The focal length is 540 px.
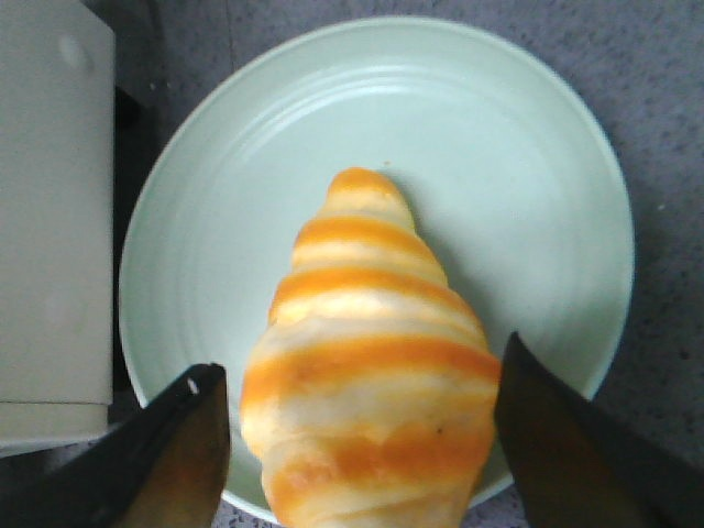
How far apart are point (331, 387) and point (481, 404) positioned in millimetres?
42

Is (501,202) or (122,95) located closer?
(501,202)

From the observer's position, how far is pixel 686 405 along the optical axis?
0.579 feet

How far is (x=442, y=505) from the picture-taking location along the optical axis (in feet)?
0.47

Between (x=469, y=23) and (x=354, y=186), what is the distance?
10.6 centimetres

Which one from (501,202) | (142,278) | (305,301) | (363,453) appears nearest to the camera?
(363,453)

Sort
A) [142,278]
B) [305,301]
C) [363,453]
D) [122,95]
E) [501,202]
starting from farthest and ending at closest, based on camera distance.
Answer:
[122,95] > [142,278] > [501,202] > [305,301] > [363,453]

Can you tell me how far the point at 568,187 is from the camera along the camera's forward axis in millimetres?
193

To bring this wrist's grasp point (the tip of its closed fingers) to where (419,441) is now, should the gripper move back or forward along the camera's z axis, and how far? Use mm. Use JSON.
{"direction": "forward", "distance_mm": 25}

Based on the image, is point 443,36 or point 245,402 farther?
point 443,36

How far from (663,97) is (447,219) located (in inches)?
3.69

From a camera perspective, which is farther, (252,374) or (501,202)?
(501,202)

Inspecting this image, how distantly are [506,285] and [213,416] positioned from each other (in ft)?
0.42

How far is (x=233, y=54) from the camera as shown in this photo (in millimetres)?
292

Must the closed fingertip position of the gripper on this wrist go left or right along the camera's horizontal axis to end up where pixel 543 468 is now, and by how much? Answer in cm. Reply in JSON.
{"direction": "right", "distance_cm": 3.0}

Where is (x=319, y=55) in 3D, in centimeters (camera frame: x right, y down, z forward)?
(-1.3, -8.7, 24.2)

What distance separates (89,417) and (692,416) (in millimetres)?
208

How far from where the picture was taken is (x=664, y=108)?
208 millimetres

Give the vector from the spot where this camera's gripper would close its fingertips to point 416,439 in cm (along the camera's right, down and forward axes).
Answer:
(1.5, 1.7, 2.5)

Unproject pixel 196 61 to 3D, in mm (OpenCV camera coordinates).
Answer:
(-84, -105, 301)

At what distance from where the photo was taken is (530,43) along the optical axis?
0.23 meters

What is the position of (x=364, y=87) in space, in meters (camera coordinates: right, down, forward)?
(0.007, -0.073, 0.241)

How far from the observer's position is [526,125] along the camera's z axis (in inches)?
8.11

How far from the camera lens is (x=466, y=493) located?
149 mm

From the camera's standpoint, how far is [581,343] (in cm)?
17.1

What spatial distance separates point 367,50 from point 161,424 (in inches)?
7.54

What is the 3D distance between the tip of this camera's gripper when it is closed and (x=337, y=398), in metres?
0.03
